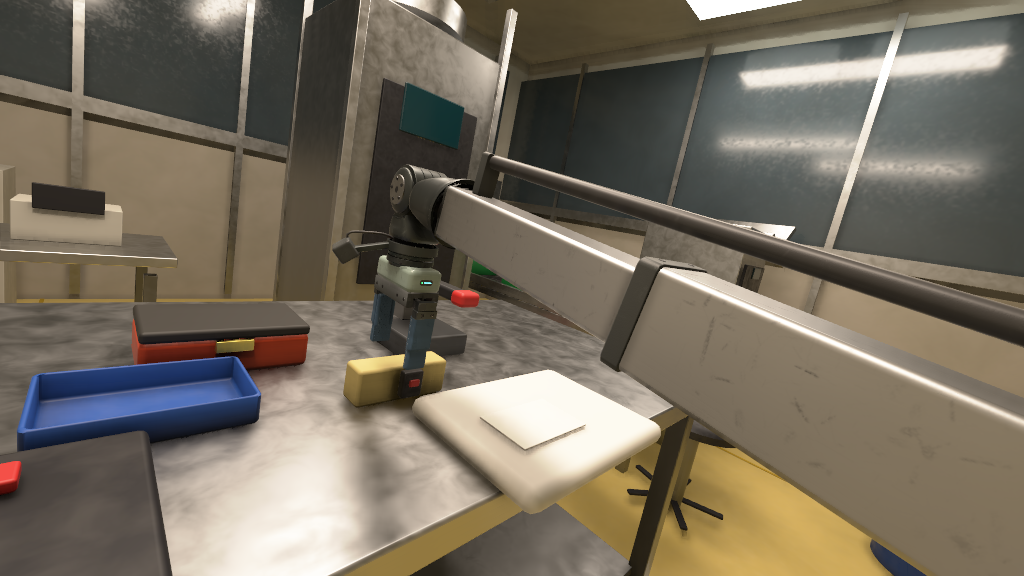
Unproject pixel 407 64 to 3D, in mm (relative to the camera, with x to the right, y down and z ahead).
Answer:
(-485, -1037, 1854)

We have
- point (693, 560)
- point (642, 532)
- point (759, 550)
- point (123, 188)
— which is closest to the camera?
point (642, 532)

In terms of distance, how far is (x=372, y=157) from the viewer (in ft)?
6.06

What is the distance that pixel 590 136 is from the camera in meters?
4.52

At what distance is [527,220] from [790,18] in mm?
4311

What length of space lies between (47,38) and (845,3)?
5.44 metres

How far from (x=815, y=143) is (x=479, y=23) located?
3.54 metres

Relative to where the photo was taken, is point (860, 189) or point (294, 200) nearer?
point (294, 200)

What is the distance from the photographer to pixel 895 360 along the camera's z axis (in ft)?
0.59

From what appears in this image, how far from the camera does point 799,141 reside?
3.17 meters

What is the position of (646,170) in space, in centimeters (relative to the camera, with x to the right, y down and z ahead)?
(136.5, -119.2, 405.4)

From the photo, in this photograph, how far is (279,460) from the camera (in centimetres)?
45.9

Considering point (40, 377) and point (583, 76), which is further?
point (583, 76)

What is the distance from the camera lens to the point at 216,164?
3.23 metres

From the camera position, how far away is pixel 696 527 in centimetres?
174.1

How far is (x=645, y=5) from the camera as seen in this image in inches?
138.23

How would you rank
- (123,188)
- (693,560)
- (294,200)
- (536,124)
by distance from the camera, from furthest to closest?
(536,124)
(123,188)
(294,200)
(693,560)

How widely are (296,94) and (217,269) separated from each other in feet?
6.71

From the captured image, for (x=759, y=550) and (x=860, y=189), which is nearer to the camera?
(x=759, y=550)

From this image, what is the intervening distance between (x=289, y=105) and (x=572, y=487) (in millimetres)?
4021

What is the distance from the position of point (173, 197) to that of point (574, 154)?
380.3 cm

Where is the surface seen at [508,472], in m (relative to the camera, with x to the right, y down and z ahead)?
(-0.004, 0.216, 0.468)

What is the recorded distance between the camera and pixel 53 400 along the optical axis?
47.6cm
